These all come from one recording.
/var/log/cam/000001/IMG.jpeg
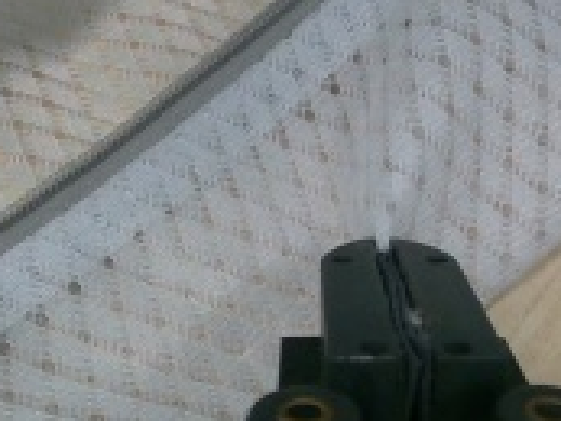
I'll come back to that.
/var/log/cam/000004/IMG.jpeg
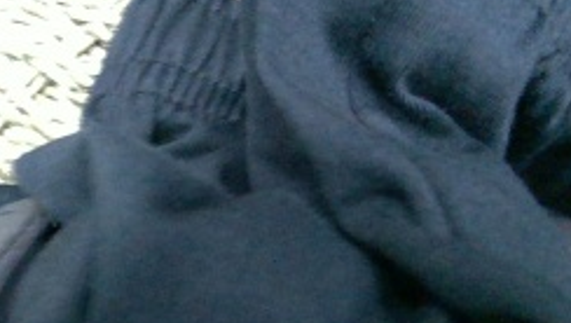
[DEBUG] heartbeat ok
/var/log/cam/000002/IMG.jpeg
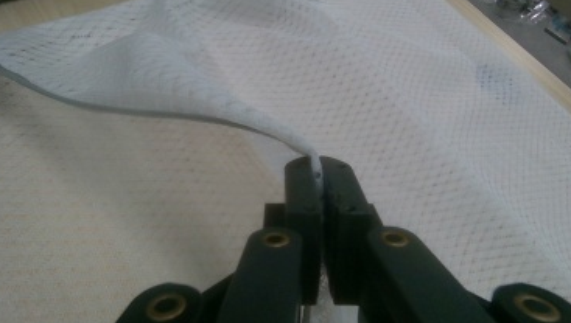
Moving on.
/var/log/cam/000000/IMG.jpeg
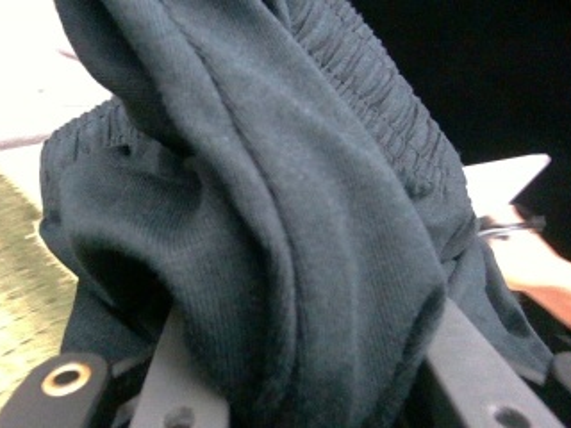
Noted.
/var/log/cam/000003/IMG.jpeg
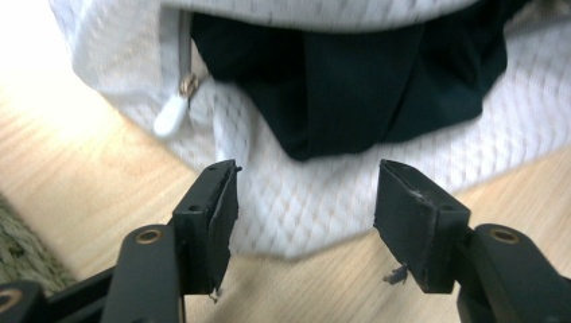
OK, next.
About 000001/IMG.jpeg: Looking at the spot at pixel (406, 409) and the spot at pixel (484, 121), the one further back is the spot at pixel (484, 121).
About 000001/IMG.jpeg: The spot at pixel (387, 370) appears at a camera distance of 2.9 inches.
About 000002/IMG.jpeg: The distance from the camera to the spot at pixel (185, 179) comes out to 7.2 inches.
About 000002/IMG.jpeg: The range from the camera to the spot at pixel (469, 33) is 12.8 inches.
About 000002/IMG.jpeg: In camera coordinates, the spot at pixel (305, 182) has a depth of 3.6 inches.
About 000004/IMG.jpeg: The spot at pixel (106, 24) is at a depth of 3.9 inches.
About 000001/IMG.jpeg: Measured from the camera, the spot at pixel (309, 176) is 4.2 inches away.
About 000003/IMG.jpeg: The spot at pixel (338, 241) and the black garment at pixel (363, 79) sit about 2.4 inches from each other.
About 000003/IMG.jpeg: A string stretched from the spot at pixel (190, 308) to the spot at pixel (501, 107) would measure 6.2 inches.
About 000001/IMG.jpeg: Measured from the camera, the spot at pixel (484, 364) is 2.9 inches away.
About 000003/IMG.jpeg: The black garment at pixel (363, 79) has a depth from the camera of 4.0 inches.
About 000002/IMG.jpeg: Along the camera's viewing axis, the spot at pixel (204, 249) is 6.6 inches out.
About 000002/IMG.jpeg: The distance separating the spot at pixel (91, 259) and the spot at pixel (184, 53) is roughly 5.2 inches.
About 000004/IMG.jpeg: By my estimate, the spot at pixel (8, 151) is 3.9 inches from the camera.
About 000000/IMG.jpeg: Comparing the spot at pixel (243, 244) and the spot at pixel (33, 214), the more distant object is the spot at pixel (33, 214).
